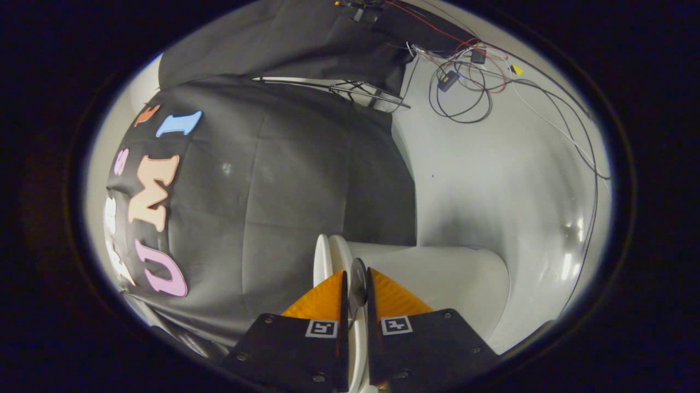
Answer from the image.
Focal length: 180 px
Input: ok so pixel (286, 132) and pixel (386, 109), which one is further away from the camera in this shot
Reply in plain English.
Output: It would be pixel (386, 109).
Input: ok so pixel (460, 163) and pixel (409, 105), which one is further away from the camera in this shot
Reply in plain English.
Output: It would be pixel (409, 105).
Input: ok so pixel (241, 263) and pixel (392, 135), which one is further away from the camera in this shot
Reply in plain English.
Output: It would be pixel (392, 135).
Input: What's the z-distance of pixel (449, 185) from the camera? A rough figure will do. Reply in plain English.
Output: Depth: 469 millimeters.
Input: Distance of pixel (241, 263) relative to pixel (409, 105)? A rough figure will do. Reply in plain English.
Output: Roughly 1008 millimeters in a straight line.
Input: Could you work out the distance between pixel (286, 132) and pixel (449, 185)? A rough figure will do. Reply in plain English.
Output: Just about 618 millimeters.
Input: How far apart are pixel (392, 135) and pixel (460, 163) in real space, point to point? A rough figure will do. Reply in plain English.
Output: 562 millimeters
